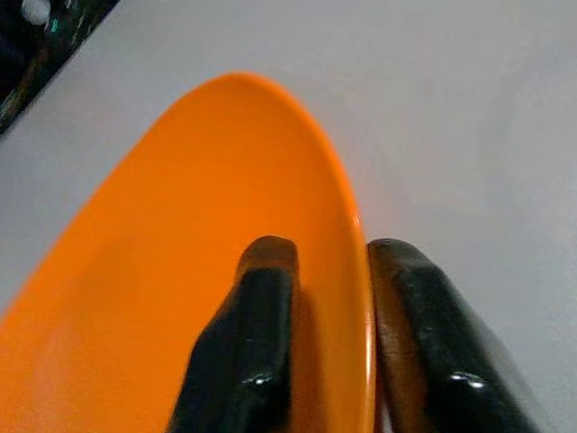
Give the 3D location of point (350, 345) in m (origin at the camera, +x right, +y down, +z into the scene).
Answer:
(0.012, 0.026, 0.085)

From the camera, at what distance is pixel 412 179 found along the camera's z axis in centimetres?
11.0

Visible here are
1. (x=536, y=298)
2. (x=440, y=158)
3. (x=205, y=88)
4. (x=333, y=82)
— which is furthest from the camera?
(x=205, y=88)

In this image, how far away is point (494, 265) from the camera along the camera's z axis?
8.9cm

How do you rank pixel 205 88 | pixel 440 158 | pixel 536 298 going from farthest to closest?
pixel 205 88 → pixel 440 158 → pixel 536 298

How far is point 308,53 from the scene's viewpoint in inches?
6.45

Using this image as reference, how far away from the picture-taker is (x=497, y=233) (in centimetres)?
9.3

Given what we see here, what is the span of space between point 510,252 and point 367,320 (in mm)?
35

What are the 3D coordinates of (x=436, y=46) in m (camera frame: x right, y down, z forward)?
(0.046, -0.053, 0.131)

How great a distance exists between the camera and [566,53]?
105 mm

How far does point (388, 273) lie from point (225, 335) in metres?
0.034

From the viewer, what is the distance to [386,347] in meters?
0.074

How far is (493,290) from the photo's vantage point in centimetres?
8.6

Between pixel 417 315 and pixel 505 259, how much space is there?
0.106 ft

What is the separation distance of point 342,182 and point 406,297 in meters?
0.050

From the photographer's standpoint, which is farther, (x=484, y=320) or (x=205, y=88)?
(x=205, y=88)

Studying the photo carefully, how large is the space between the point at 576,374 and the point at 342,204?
6.2 centimetres

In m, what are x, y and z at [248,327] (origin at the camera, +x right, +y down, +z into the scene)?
(-0.006, 0.017, 0.066)

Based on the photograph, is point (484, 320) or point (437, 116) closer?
point (484, 320)

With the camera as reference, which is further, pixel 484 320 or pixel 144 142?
pixel 144 142

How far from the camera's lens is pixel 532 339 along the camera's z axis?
7.9cm

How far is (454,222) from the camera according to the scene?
9.8 cm
